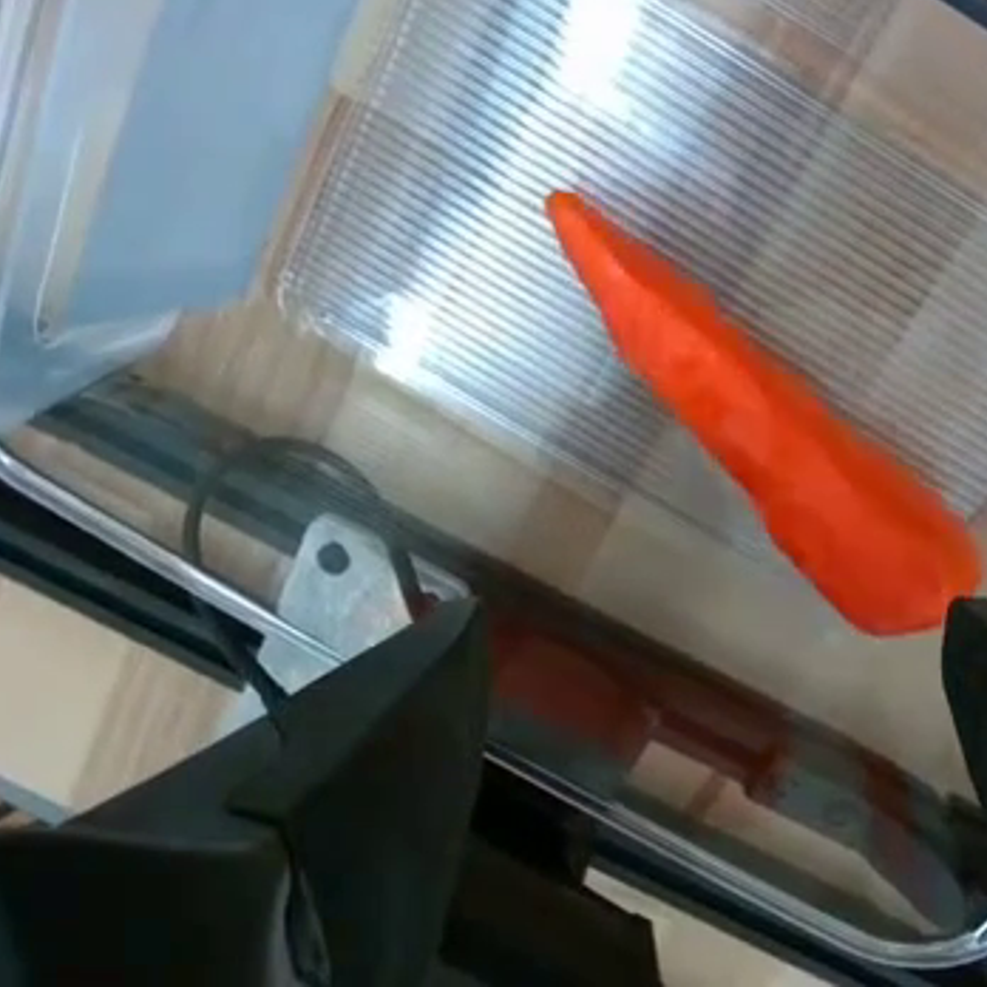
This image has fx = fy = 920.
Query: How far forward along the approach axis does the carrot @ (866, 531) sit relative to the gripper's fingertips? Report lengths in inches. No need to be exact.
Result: It's 5 inches.
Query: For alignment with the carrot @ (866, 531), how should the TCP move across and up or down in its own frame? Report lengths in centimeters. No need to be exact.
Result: Move 5 centimeters to the right and 4 centimeters down.
